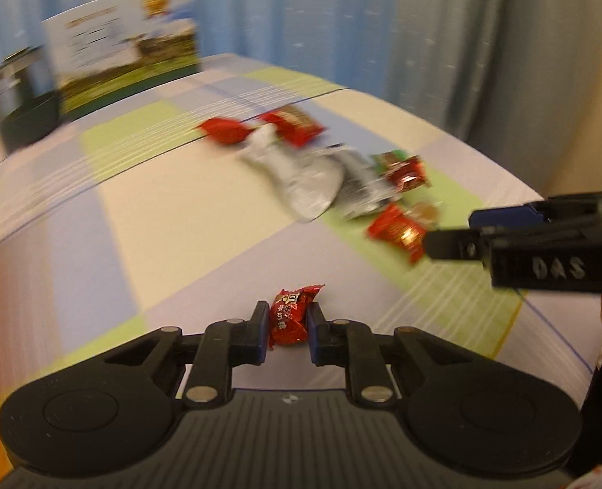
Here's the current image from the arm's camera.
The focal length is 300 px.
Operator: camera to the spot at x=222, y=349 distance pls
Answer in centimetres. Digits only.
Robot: 8.2
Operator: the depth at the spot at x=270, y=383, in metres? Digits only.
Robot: 0.144
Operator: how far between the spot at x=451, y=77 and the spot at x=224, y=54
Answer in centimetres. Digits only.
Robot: 77.7
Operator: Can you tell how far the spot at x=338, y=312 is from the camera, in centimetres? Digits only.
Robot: 17.5
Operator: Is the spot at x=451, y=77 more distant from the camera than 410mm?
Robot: yep
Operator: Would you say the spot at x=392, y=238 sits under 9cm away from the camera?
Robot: nope
